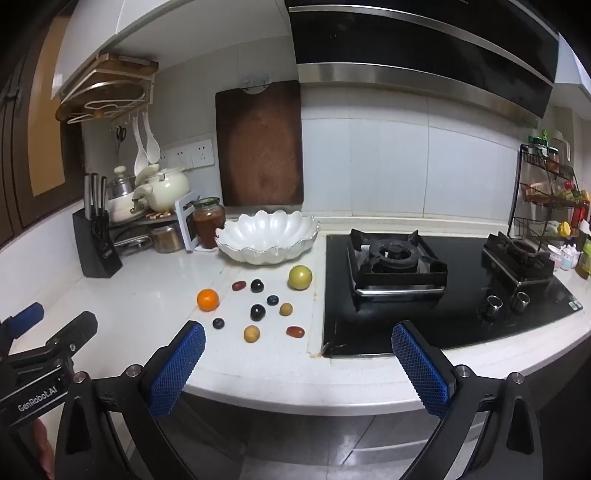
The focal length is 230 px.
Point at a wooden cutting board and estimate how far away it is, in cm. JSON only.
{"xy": [259, 127], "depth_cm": 59.3}
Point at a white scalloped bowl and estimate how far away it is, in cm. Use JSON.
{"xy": [263, 239], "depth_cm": 68.9}
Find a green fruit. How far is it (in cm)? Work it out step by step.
Pixel: (300, 276)
Endpoints: (298, 289), (302, 265)
Apparent size = sqrt((302 - 298)^2 + (289 - 265)^2) = 24 px
True size ≈ 4.9 cm
Distance from the camera = focal length * true size / apparent size = 230 * 4.9 / 24 = 47.0 cm
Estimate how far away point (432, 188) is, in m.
0.635
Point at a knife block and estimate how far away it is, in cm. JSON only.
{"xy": [107, 264], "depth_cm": 52.7}
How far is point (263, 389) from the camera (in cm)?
26.6
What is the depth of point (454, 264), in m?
0.493
